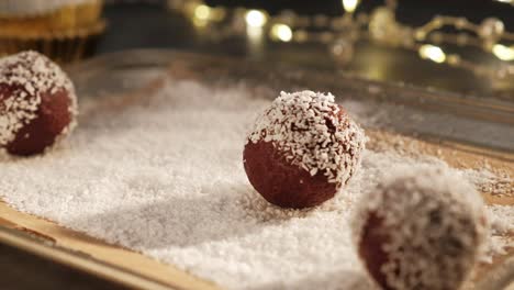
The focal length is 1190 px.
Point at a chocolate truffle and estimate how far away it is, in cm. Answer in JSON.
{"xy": [302, 149], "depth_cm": 30.8}
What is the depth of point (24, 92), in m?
0.347
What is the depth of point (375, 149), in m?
0.357
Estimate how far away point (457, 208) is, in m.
0.268
